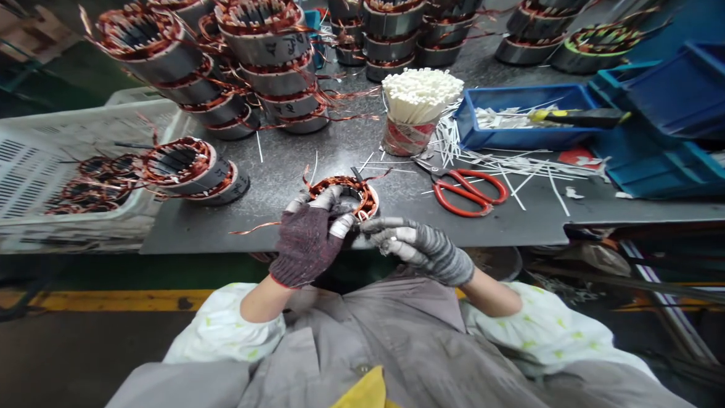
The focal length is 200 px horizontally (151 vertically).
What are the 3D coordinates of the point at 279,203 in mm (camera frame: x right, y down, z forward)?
(-159, -2, 356)

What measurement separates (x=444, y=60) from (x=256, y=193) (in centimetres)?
65.9

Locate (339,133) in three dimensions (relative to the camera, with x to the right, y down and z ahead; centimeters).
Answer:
(-5.2, -21.0, 43.2)

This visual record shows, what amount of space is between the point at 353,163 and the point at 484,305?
0.352m

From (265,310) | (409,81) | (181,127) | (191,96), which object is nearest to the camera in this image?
(265,310)

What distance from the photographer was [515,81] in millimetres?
497

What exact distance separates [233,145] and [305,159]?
192 mm

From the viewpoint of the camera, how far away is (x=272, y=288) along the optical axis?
225 millimetres

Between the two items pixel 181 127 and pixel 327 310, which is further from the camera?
pixel 181 127

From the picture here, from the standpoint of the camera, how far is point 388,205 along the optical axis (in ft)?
1.174

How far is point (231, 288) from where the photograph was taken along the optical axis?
0.294 m

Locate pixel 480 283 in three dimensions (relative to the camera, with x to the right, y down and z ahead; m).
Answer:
(0.144, 0.130, 0.265)

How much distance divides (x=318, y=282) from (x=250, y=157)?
1.007 m

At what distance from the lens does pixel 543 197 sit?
0.373 metres

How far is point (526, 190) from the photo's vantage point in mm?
376

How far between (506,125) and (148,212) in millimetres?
742

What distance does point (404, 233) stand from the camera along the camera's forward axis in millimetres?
232

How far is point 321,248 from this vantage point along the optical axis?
0.730ft

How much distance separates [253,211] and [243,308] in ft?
0.668

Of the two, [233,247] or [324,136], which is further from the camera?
[324,136]

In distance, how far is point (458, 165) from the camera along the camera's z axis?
0.399 meters

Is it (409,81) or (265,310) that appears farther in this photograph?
(409,81)

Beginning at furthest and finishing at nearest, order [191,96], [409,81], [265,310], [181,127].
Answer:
[181,127]
[191,96]
[409,81]
[265,310]
